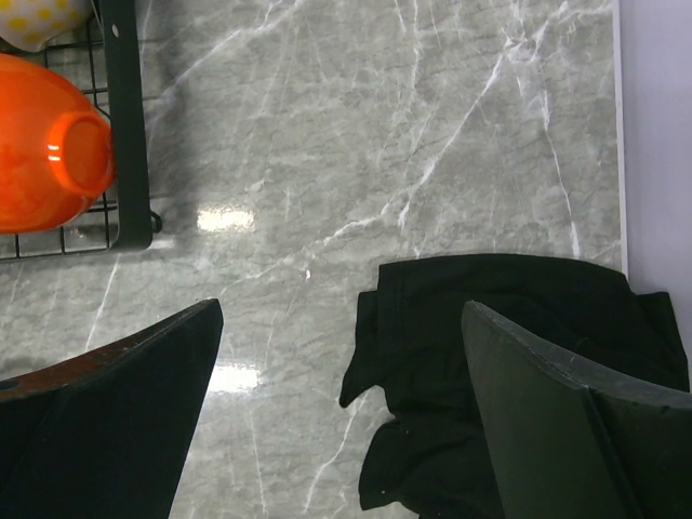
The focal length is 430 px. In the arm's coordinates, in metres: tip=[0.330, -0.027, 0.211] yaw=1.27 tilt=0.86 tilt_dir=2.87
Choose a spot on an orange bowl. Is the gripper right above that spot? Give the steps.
Orange bowl: pixel (56, 150)
Where the gripper would land: (356, 277)
Error right in the picture ≈ -0.173 m
Error up in the picture ≈ 0.079 m
Picture right, in the arm's axes = (cos(yaw), sin(yaw)) = (cos(1.27), sin(1.27)) = (0.296, 0.955)
Picture up, in the arm's axes = (-sin(yaw), cos(yaw)) = (-0.955, 0.296)
Move = error right × picture right + error up × picture up = -0.173 × (0.296, 0.955) + 0.079 × (-0.955, 0.296) = (-0.127, -0.142) m
Goal = tip + move = (0.330, -0.027) + (-0.127, -0.142) = (0.203, -0.169) m
Distance to move = √((-0.127)² + (-0.142)²) = 0.191 m
Lined up (within 0.02 m)? 0.191 ≥ 0.02, so no
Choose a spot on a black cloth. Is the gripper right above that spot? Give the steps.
Black cloth: pixel (428, 464)
Where the gripper would land: (356, 277)
Error right in the picture ≈ 0.060 m
Error up in the picture ≈ -0.148 m
Picture right, in the arm's axes = (cos(yaw), sin(yaw)) = (cos(1.27), sin(1.27)) = (0.296, 0.955)
Picture up, in the arm's axes = (-sin(yaw), cos(yaw)) = (-0.955, 0.296)
Move = error right × picture right + error up × picture up = 0.060 × (0.296, 0.955) + (-0.148) × (-0.955, 0.296) = (0.159, 0.013) m
Goal = tip + move = (0.330, -0.027) + (0.159, 0.013) = (0.489, -0.014) m
Distance to move = √(0.159² + 0.013²) = 0.160 m
Lined up (within 0.02 m)? 0.160 ≥ 0.02, so no
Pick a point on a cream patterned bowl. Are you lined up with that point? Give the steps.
Cream patterned bowl: pixel (29, 22)
Where the gripper would land: (356, 277)
Error right in the picture ≈ -0.211 m
Error up in the picture ≈ 0.170 m
Picture right, in the arm's axes = (cos(yaw), sin(yaw)) = (cos(1.27), sin(1.27)) = (0.296, 0.955)
Picture up, in the arm's axes = (-sin(yaw), cos(yaw)) = (-0.955, 0.296)
Move = error right × picture right + error up × picture up = -0.211 × (0.296, 0.955) + 0.170 × (-0.955, 0.296) = (-0.225, -0.151) m
Goal = tip + move = (0.330, -0.027) + (-0.225, -0.151) = (0.105, -0.178) m
Distance to move = √((-0.225)² + (-0.151)²) = 0.271 m
Lined up (within 0.02 m)? 0.271 ≥ 0.02, so no
